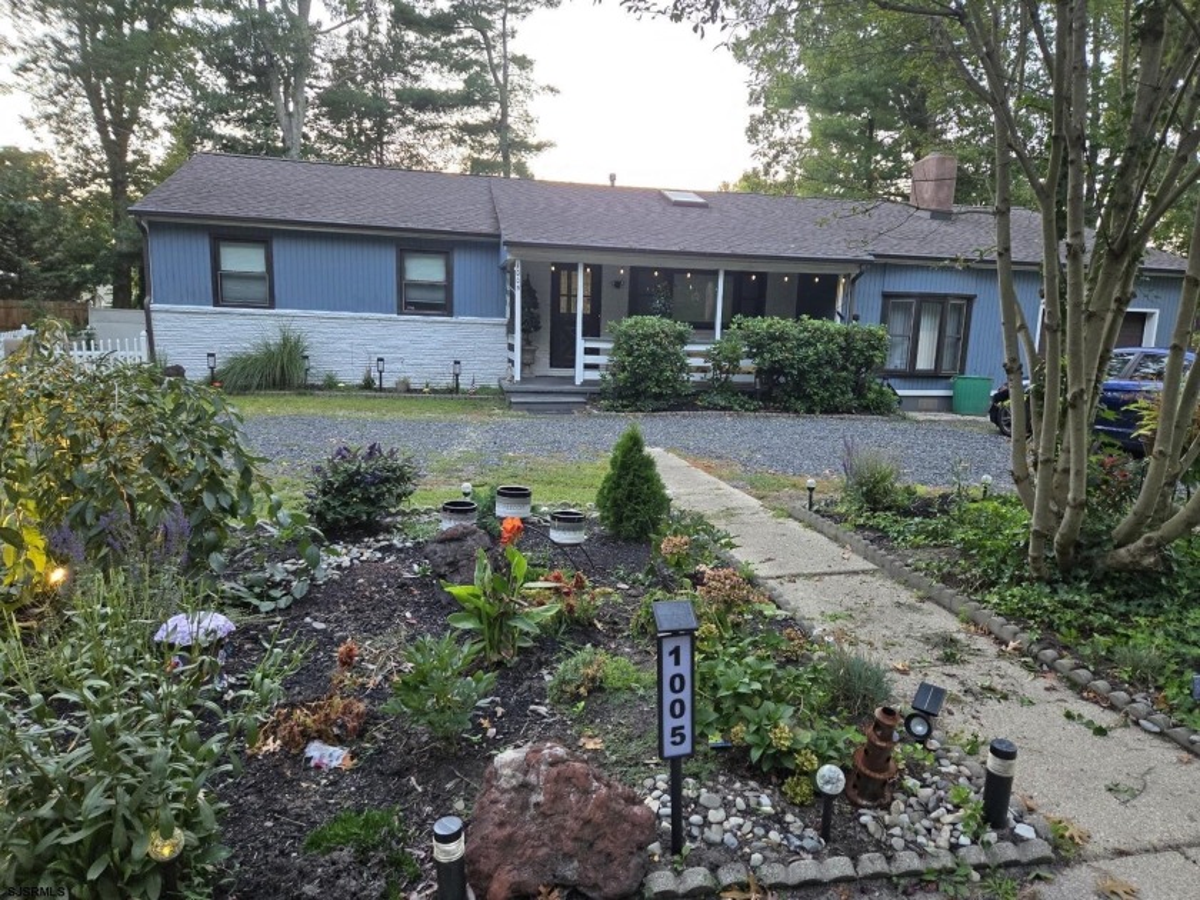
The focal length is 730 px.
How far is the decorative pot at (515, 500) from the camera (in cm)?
437.1
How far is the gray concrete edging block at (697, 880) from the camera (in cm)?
188.4
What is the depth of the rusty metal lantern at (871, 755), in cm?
220.5
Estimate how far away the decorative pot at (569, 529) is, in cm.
415.6
